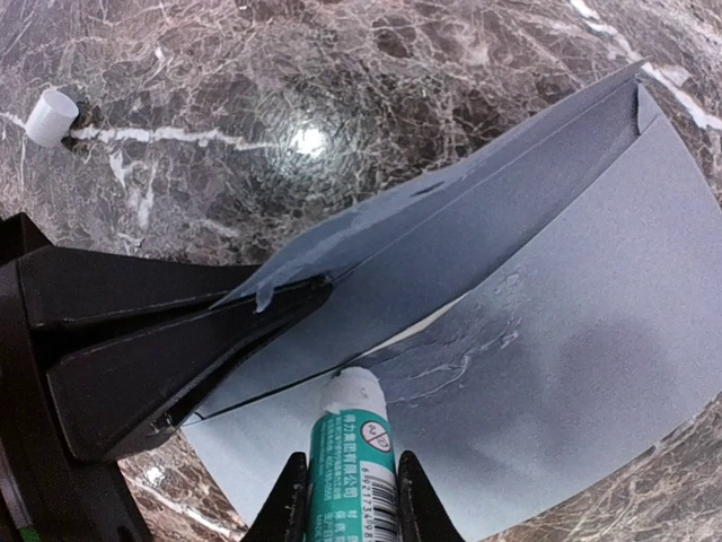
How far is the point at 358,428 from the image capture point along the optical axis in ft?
0.30

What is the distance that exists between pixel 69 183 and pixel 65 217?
0.058 ft

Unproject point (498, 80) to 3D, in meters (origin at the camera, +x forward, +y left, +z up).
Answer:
(0.109, -0.048, 0.062)

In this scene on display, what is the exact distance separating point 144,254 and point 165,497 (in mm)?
118

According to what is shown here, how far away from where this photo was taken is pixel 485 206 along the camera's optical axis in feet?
0.36

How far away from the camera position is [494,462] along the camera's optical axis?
11.2cm

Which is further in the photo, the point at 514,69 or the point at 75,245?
the point at 75,245

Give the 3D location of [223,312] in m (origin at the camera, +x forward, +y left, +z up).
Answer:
(0.086, 0.029, -0.009)

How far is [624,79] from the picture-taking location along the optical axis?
9.5cm

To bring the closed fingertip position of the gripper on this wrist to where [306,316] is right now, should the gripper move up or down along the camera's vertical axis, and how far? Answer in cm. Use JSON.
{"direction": "up", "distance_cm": 3.8}

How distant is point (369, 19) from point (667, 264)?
131 mm

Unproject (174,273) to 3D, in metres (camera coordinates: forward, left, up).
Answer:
(0.083, 0.041, 0.000)

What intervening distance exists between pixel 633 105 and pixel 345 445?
0.13 meters

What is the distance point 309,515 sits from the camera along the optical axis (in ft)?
0.22

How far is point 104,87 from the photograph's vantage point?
0.15 metres

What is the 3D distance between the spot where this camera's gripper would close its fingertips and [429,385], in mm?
37

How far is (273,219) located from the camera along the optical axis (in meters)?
0.13

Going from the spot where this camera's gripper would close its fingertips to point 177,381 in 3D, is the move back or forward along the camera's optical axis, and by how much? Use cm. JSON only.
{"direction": "back", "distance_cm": 2.0}

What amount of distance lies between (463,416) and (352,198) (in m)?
0.08

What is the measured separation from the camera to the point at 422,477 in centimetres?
7.7

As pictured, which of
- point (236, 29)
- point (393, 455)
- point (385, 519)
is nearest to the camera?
point (385, 519)

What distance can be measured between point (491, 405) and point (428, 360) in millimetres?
25

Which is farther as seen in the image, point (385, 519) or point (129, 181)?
point (129, 181)

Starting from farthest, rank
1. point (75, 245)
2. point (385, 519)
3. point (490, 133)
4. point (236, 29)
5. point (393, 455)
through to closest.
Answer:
point (75, 245)
point (236, 29)
point (490, 133)
point (393, 455)
point (385, 519)

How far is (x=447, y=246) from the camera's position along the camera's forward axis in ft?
0.37

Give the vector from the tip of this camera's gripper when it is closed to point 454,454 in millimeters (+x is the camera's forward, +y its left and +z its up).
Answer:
(21, -34, -8)
